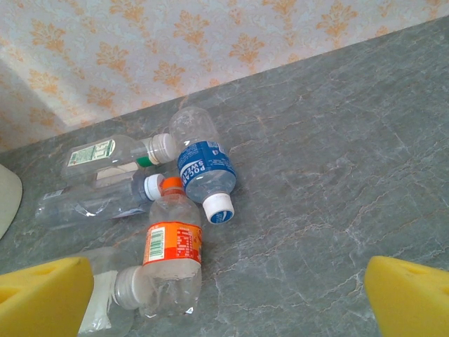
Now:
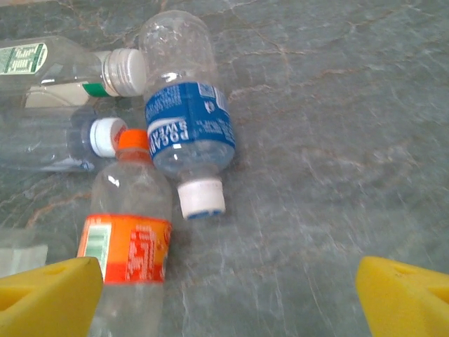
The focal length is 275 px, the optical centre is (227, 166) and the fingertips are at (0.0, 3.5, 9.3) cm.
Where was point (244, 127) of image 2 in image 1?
[242, 167]
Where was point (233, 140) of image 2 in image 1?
[233, 170]
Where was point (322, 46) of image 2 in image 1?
[283, 111]
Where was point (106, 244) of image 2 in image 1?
[162, 238]
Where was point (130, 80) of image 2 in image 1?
[166, 151]
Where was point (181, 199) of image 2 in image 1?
[205, 209]
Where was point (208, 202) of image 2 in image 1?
[222, 205]
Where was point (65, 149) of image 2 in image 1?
[129, 197]
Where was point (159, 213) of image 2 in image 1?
[193, 221]
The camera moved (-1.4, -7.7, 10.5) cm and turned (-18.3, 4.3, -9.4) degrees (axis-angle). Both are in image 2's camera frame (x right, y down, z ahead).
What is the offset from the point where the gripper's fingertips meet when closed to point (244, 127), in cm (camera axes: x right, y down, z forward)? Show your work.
Match in image 1: (242, 167)
Lens distortion: small
With the camera's turn undone = (242, 167) rotated by (18.3, -4.3, 9.4) degrees = (229, 77)
Parallax in y = 77 - 127 = -50 px
Pixels from centre = 77 - 166 = -89 px
Depth = (focal length * move down - pixels from centre * move ahead) / parallax = (275 * (-7.7) - (-89) * 10.5) / (-50) = (-2117.5 - (-934.5)) / (-50) = -1183 / (-50) = 23.7 cm
Right of the camera = (x - centre x) * depth / focal length = (244 - 227) * 23.7 / 275 = 1.5 cm
Down from the camera = (y - centre y) * depth / focal length = (127 - 166) * 23.7 / 275 = -3.4 cm
From the fingertips = (right, down, depth) - fingertips = (1.5, -3.4, 23.7) - (0.0, 3.5, 9.3) = (1.5, -6.9, 14.4) cm
Is that point where the fingertips would close? no
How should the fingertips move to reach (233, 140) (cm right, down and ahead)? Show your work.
Match in image 1: (233, 170)
Lens distortion: small
With the camera's turn undone = (233, 170) rotated by (18.3, -4.3, 9.4) degrees = (219, 79)
Parallax in y = 79 - 140 = -61 px
Pixels from centre = 79 - 166 = -87 px
Depth = (focal length * move down - pixels from centre * move ahead) / parallax = (275 * (-7.7) - (-87) * 10.5) / (-61) = (-2117.5 - (-913.5)) / (-61) = -1204 / (-61) = 19.7 cm
Right of the camera = (x - centre x) * depth / focal length = (233 - 227) * 19.7 / 275 = 0.4 cm
Down from the camera = (y - centre y) * depth / focal length = (140 - 166) * 19.7 / 275 = -1.9 cm
From the fingertips = (right, down, depth) - fingertips = (0.4, -1.9, 19.7) - (0.0, 3.5, 9.3) = (0.4, -5.4, 10.4) cm
Is that point where the fingertips would close? no
